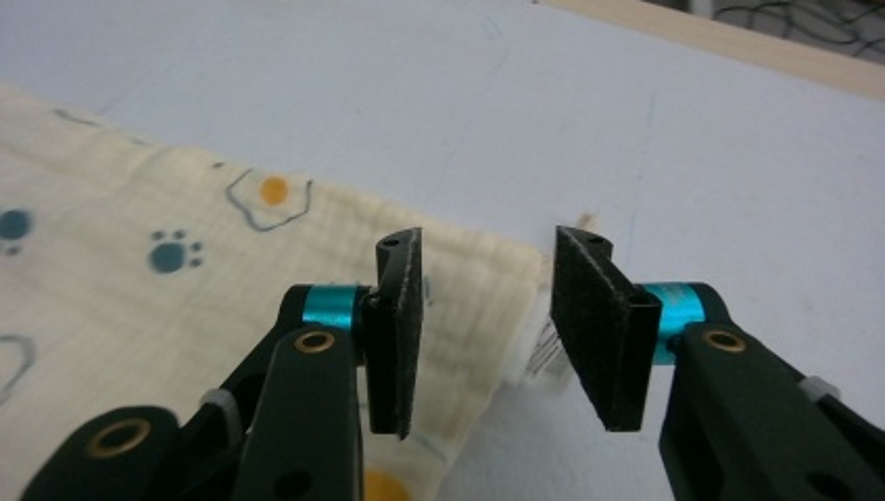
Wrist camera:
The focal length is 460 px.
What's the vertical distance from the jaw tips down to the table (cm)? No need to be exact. 3 cm
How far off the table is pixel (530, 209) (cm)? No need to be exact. 0 cm
